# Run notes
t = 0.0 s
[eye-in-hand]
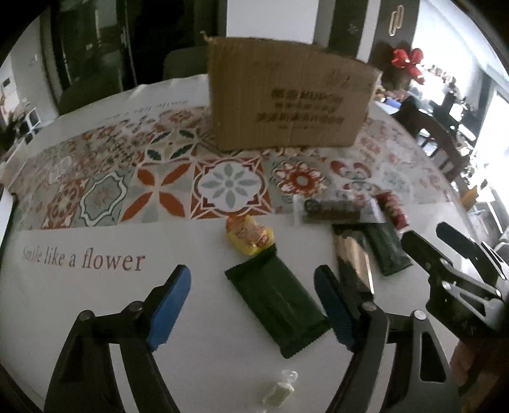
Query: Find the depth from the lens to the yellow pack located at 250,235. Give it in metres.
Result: 0.172 m
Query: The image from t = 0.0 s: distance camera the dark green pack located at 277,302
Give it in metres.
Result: 0.147 m
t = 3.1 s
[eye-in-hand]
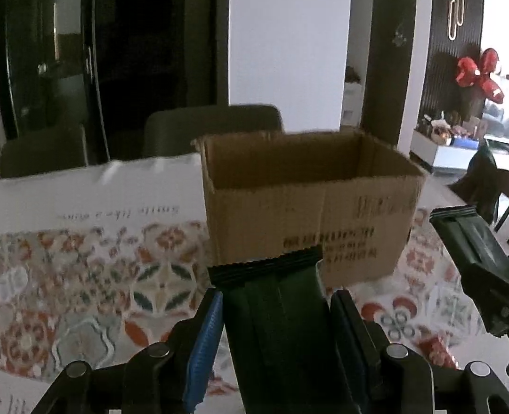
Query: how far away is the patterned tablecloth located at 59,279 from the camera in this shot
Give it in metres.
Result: 0.348 m
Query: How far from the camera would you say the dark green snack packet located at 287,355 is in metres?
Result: 0.100 m
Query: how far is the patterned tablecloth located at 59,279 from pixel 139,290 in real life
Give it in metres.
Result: 0.143 m
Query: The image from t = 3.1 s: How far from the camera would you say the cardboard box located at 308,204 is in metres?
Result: 0.256 m
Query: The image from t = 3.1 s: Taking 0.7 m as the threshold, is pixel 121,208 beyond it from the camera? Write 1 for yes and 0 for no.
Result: 0
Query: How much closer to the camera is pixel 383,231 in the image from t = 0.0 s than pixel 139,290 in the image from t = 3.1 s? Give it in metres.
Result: 0.152 m
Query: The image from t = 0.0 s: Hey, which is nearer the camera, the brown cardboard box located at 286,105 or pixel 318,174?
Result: the brown cardboard box located at 286,105
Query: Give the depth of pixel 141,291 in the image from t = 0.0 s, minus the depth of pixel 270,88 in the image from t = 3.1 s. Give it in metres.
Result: -1.214 m
